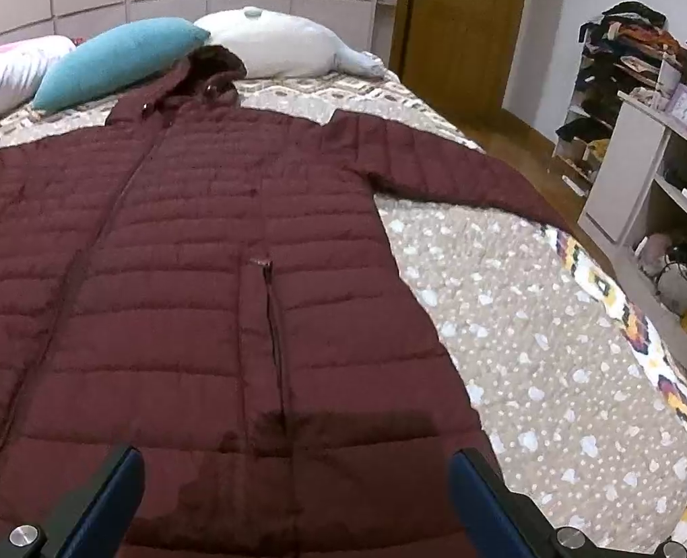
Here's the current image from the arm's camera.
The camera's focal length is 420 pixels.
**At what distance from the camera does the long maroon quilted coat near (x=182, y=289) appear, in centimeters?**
I'd say 26.0 cm.

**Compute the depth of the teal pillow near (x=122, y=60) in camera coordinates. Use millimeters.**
It's 716 mm away.

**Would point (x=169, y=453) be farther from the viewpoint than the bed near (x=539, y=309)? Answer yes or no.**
no

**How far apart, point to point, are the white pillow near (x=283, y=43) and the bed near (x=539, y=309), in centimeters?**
approx 81.9 cm

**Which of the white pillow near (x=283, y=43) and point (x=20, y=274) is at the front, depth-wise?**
Point (x=20, y=274) is in front.

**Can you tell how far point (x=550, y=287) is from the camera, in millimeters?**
I'd say 352 mm.

